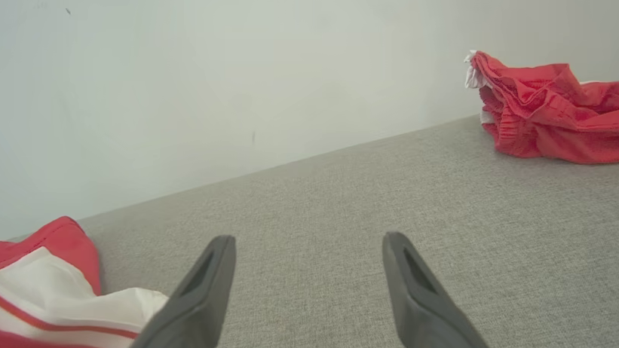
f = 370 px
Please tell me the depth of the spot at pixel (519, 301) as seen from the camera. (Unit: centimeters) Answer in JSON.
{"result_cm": 17.9}
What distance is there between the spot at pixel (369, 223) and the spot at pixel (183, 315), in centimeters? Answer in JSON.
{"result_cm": 21.1}
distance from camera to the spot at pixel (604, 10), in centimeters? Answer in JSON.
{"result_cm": 53.2}
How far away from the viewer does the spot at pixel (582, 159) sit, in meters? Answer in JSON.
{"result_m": 0.270}
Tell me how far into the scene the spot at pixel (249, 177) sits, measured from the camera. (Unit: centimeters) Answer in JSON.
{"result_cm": 44.2}
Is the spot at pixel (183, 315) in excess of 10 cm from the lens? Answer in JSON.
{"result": false}
